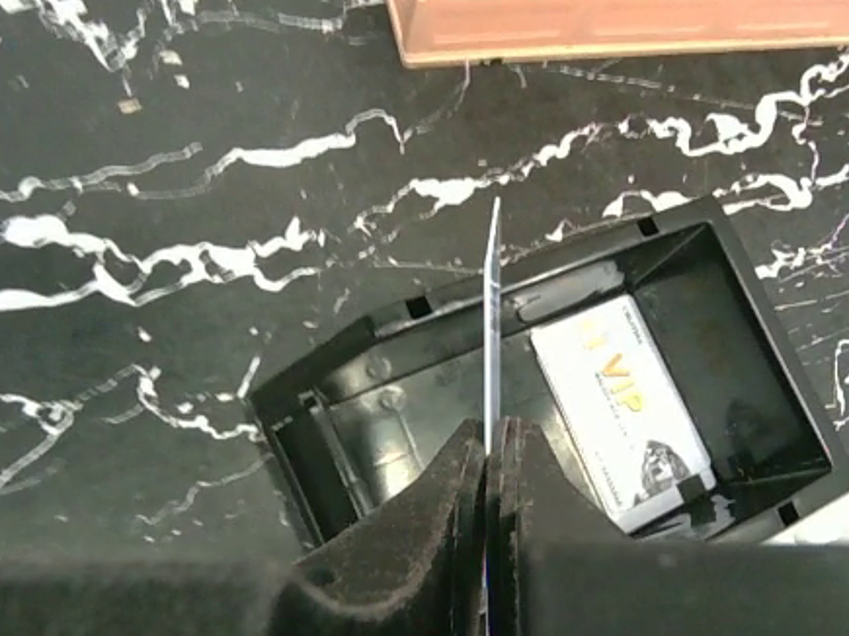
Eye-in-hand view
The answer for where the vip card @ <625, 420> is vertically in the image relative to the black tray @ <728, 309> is down.
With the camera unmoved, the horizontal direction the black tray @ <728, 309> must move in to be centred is left.
